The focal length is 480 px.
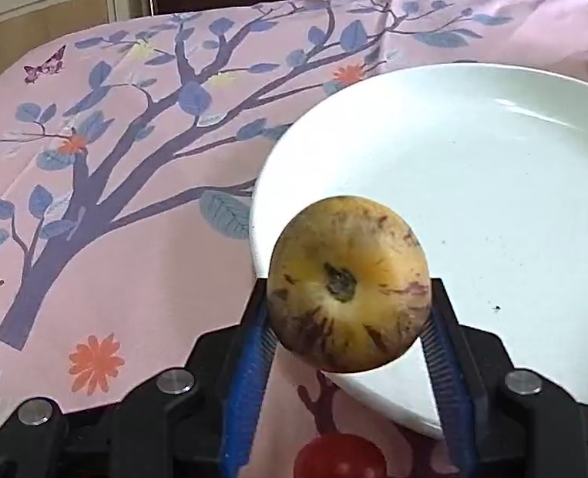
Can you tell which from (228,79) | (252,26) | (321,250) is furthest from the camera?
(252,26)

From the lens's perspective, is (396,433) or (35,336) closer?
(396,433)

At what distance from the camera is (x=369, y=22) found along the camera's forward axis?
1.346 ft

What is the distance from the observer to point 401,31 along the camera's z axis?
399 millimetres

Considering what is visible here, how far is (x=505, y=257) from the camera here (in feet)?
0.707

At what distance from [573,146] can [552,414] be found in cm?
24.9

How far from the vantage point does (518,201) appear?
9.37 inches

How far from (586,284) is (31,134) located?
1.389 ft

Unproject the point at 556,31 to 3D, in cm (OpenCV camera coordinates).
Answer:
(25.5, -19.9, 38.1)

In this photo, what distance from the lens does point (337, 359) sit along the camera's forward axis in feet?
0.333

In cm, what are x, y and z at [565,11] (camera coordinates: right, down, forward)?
(29.3, -24.2, 40.9)

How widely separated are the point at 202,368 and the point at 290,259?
1.18 inches

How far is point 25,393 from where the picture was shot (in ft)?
0.656

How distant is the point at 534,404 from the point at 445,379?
2.1 centimetres

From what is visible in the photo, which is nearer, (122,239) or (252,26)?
(122,239)

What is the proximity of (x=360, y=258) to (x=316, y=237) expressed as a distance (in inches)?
0.40

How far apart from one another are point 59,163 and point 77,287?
133 mm

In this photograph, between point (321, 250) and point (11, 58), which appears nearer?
point (321, 250)

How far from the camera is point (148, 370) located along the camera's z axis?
0.204 meters

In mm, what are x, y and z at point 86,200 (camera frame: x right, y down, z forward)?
(-138, -22, 294)

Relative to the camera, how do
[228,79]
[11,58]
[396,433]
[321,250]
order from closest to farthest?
1. [321,250]
2. [396,433]
3. [228,79]
4. [11,58]

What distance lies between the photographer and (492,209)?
9.37 inches

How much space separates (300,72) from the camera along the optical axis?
37.9 centimetres
